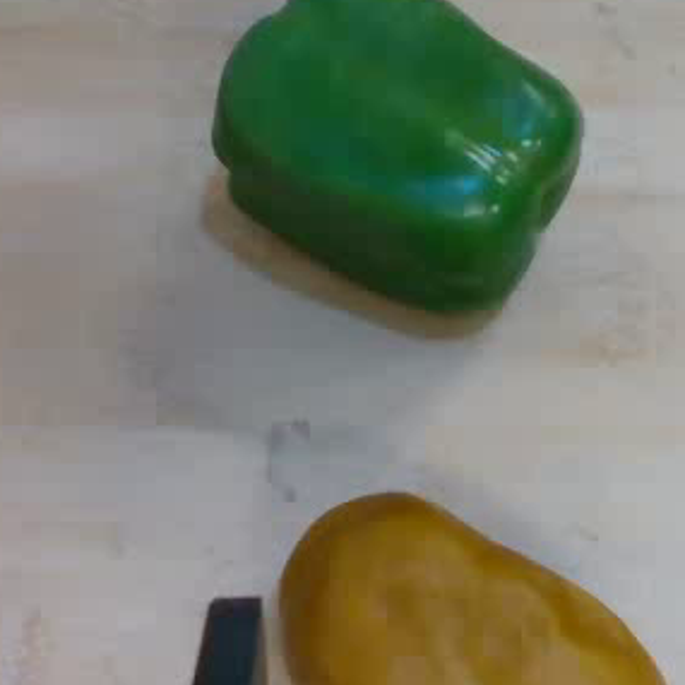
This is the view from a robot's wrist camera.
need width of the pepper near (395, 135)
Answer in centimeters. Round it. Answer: around 9 centimeters
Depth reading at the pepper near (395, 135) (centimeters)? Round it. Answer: around 34 centimeters
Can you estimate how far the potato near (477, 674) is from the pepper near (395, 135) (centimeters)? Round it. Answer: around 12 centimeters
